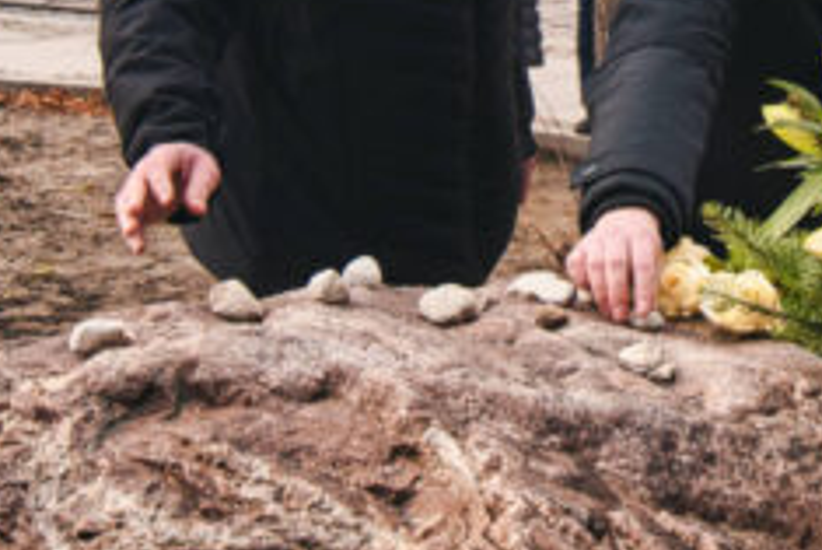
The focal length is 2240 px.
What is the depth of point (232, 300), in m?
2.197
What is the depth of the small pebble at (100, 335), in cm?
209.0
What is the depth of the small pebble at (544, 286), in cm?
243.8
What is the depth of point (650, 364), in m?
2.215
